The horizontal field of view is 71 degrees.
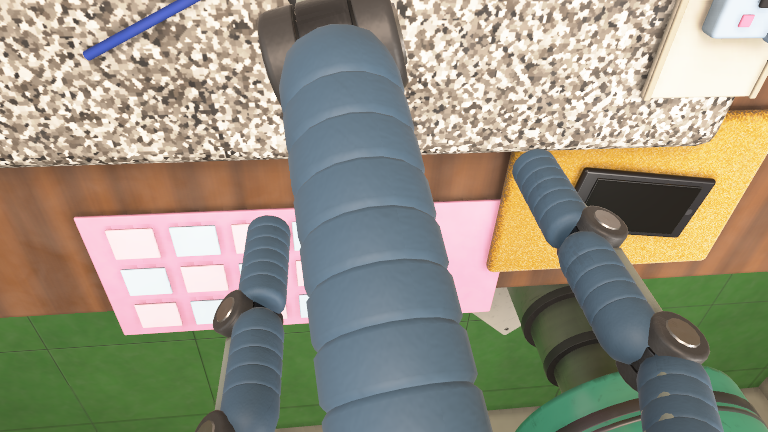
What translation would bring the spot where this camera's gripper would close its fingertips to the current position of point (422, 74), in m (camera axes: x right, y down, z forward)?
(0.030, -0.085, 0.236)

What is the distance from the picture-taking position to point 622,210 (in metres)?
0.56

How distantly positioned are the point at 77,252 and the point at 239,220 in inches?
6.73

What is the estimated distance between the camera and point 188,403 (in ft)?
6.43

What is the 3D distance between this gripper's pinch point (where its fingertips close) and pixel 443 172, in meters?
0.36

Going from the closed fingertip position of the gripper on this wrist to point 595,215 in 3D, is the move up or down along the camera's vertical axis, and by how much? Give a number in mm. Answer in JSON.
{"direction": "down", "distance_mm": 23}

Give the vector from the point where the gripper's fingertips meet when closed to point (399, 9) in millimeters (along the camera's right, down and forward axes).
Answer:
(11, -122, 202)

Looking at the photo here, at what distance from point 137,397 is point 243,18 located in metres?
1.88

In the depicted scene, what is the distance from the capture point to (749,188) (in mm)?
596

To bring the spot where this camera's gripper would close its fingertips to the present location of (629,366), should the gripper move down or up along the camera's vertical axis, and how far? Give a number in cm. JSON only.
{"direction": "down", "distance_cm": 6.1}

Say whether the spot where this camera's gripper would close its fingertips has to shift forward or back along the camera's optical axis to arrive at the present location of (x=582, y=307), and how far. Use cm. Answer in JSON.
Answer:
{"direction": "back", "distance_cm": 2.7}

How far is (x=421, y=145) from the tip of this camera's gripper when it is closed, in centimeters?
28.2

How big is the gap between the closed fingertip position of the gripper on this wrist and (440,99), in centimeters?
26.5

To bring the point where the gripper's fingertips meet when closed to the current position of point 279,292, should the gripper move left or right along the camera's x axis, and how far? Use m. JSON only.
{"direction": "left", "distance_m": 0.034}

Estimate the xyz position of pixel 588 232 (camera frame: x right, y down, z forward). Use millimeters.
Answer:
(60, 5, 158)

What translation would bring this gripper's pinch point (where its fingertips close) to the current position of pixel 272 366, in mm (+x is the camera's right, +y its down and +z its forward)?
(-31, 66, -22)

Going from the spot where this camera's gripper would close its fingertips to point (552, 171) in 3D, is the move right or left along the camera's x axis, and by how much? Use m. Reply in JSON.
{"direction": "right", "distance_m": 0.056}

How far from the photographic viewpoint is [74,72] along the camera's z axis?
1.244 ft

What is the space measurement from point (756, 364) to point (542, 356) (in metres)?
1.90

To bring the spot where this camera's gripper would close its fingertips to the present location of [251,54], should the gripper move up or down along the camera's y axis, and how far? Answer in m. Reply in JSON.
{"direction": "up", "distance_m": 0.093}
